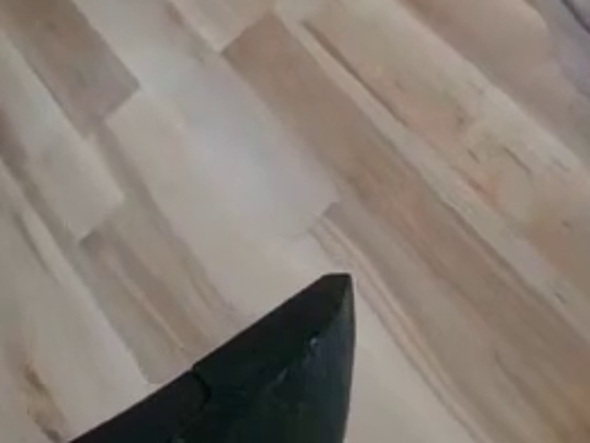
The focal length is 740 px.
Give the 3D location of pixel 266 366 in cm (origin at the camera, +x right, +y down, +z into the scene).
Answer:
(-0.2, 1.5, 7.8)

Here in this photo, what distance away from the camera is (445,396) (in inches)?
12.70

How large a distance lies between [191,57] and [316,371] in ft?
1.208

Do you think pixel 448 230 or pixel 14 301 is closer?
pixel 448 230

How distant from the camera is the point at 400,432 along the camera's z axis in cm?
32.6

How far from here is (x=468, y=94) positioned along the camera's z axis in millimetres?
358

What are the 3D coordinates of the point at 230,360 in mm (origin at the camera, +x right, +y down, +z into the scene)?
(-6, 14, 81)

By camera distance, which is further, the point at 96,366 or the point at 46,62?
the point at 46,62

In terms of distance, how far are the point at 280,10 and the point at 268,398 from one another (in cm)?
37.2

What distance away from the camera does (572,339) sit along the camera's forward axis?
30.7cm

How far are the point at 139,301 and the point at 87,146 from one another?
100 mm

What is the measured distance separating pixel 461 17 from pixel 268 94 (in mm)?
112

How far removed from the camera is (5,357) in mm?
418

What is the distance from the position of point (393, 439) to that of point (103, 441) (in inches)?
10.93

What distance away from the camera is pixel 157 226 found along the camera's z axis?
406 millimetres

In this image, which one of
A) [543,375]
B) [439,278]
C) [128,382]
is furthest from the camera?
[128,382]

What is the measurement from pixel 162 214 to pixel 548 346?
21.1 cm

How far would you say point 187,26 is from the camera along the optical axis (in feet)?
1.442

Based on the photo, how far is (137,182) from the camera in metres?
0.420

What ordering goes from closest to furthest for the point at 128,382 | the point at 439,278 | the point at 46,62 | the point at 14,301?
the point at 439,278, the point at 128,382, the point at 14,301, the point at 46,62

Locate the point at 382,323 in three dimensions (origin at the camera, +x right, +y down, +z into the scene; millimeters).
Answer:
(42, 47, 343)

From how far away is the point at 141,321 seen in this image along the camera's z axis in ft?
1.289

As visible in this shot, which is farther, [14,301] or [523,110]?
[14,301]
